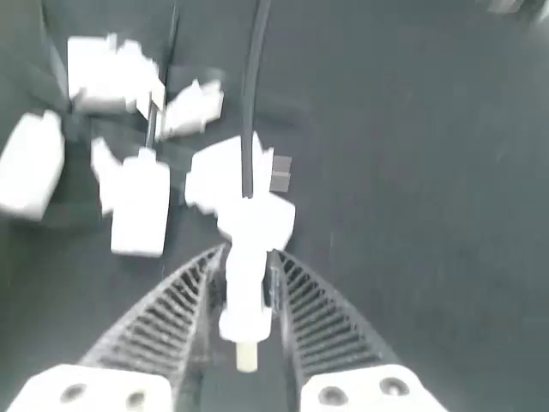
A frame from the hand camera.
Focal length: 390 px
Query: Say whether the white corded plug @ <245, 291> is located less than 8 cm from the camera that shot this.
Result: Nope
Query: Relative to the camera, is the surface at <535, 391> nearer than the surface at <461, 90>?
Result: Yep
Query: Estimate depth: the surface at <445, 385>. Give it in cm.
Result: From the viewpoint of this photo, the surface at <445, 385> is 27.7 cm away.
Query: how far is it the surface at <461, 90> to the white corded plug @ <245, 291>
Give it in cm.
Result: Going straight from the surface at <461, 90> to the white corded plug @ <245, 291> covers 32.9 cm.
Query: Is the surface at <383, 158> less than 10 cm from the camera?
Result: Nope
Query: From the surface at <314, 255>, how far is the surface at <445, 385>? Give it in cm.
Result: Measured point to point, the surface at <314, 255> and the surface at <445, 385> are 12.9 cm apart.
